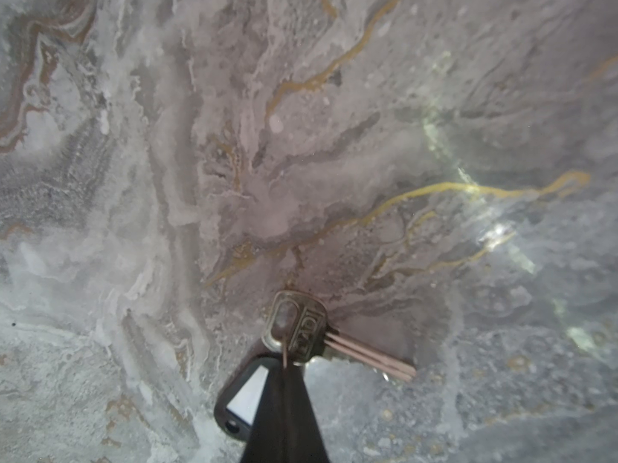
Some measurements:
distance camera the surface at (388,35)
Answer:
The surface at (388,35) sits 7.7 centimeters from the camera.
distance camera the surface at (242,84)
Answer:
The surface at (242,84) sits 8.5 centimeters from the camera.
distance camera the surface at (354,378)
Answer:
The surface at (354,378) sits 10.8 centimeters from the camera.
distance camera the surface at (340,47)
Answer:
The surface at (340,47) sits 7.9 centimeters from the camera.
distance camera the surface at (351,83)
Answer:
The surface at (351,83) sits 8.2 centimeters from the camera.
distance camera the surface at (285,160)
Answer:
The surface at (285,160) sits 9.0 centimeters from the camera.
